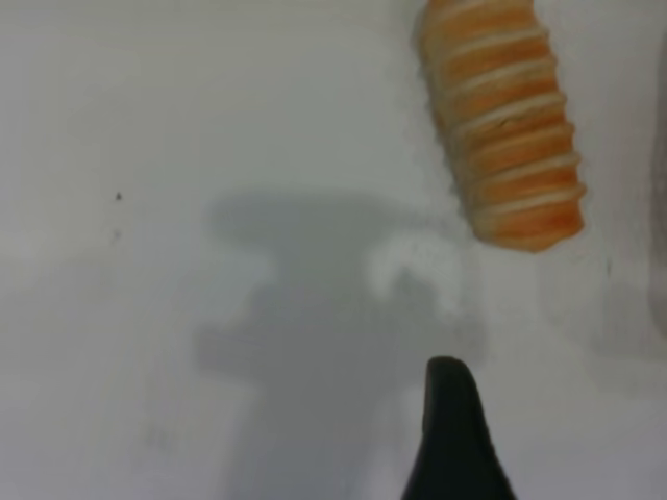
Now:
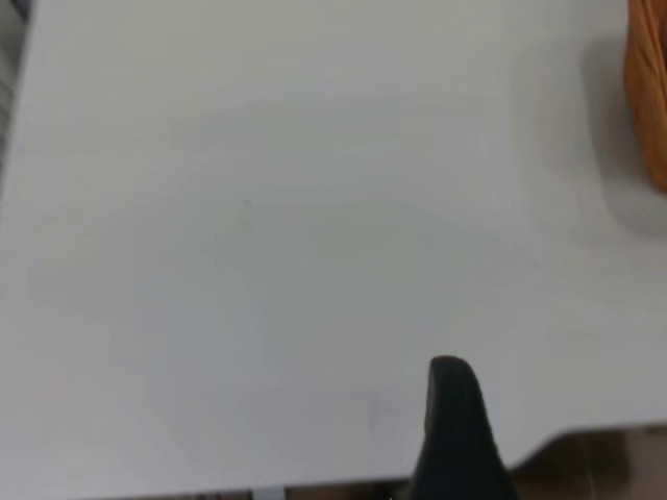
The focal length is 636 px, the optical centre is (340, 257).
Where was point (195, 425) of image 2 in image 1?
out of view
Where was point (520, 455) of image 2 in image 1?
out of view
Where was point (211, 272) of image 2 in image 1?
[62, 308]
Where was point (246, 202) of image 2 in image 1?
[124, 203]
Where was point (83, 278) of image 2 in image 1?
out of view
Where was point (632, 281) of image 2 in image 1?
[648, 399]
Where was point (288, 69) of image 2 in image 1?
out of view
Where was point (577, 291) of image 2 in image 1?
[573, 403]
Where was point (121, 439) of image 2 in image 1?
out of view
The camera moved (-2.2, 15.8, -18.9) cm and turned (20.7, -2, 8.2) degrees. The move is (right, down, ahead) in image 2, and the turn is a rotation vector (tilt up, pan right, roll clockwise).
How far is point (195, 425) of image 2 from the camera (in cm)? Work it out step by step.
Same point in image 1: out of view, so can't triangulate
Depth by eye ≈ 46.4 cm
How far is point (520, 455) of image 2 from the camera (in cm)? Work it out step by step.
Same point in image 1: out of view, so can't triangulate
Depth by eye ≈ 45.4 cm
